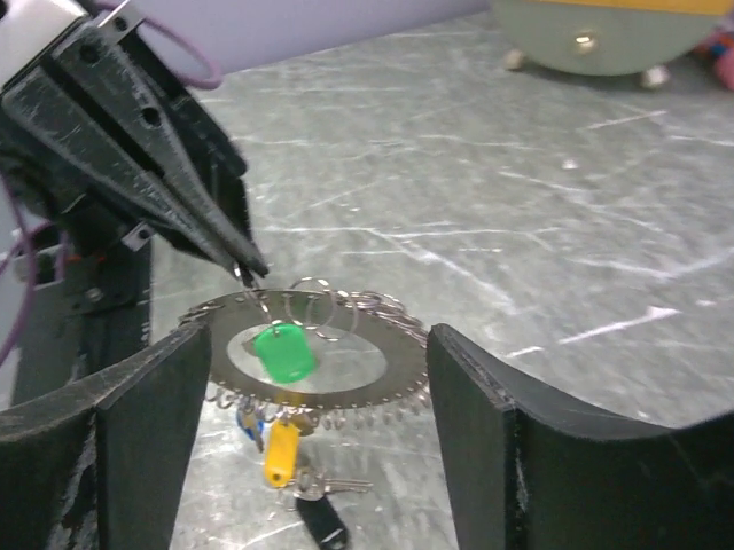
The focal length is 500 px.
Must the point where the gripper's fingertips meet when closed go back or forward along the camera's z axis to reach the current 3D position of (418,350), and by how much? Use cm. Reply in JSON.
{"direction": "forward", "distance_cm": 7.2}

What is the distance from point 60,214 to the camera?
0.427 m

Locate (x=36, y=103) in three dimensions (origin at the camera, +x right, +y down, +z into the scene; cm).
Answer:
(-13.2, -6.9, 18.9)

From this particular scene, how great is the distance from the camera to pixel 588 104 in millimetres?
567

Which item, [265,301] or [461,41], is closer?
[265,301]

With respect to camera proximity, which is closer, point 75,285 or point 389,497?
point 389,497

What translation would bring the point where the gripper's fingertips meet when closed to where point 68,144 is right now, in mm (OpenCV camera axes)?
(-109, -72, 48)

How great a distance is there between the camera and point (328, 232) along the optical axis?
490mm

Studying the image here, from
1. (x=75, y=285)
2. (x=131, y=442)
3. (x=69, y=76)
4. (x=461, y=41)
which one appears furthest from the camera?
(x=461, y=41)

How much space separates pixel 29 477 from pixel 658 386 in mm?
409

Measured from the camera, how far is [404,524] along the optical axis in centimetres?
33.3

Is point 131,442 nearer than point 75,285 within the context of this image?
Yes

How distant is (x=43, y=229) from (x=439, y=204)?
16.44 inches

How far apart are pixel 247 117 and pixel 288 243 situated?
8.83 inches

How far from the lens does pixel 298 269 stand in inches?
18.35

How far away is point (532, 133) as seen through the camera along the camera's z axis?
548mm

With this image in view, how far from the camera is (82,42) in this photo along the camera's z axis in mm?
189

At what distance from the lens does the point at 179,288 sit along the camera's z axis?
1.529ft

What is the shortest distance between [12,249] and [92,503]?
1.817 ft

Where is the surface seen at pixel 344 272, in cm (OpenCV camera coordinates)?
(-2.2, -0.3, 46.0)

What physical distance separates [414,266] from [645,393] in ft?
0.667

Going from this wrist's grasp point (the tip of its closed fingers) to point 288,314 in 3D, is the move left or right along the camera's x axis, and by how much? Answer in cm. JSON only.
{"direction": "left", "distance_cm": 1.9}

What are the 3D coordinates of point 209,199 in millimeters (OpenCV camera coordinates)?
(-66, -31, 205)

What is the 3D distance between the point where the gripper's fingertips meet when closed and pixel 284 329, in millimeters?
63

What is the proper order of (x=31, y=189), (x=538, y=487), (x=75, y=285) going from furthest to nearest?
(x=75, y=285) > (x=31, y=189) > (x=538, y=487)

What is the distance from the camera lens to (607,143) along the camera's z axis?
528mm

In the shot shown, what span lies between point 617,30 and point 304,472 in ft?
1.704
